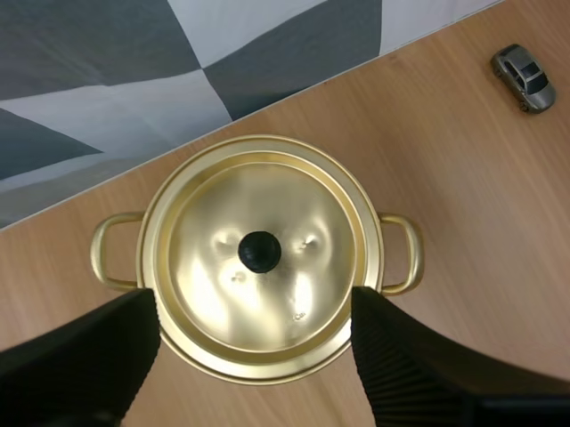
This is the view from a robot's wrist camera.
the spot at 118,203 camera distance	33 cm.
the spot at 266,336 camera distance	24 cm.
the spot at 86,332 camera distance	8 cm.
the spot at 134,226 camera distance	33 cm.
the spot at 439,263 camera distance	31 cm.
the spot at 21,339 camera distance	32 cm.
